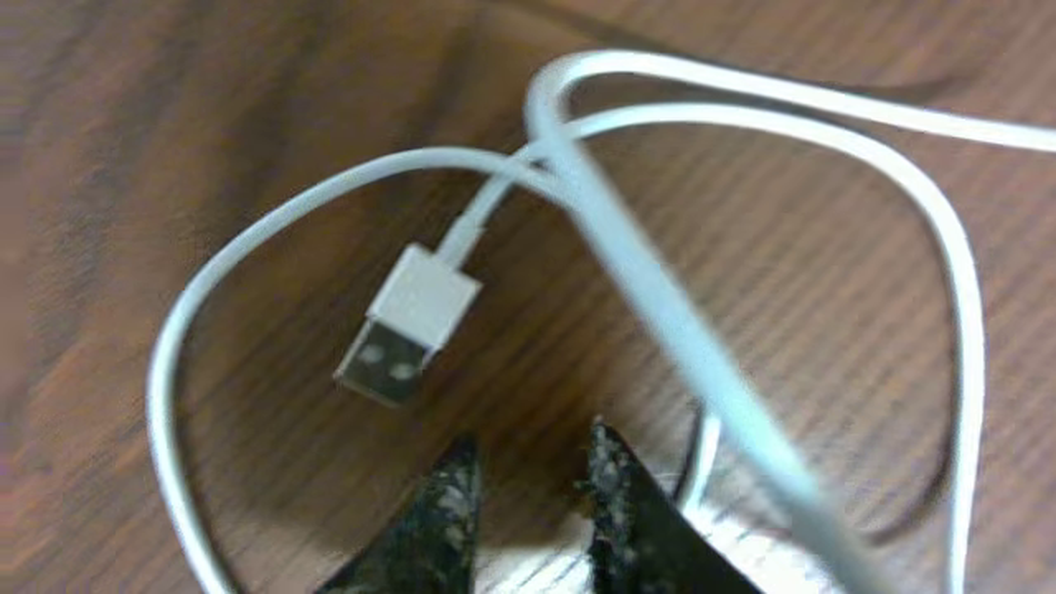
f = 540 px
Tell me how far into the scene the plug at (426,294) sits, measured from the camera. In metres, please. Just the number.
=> 0.090
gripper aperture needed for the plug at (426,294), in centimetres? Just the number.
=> 1.3
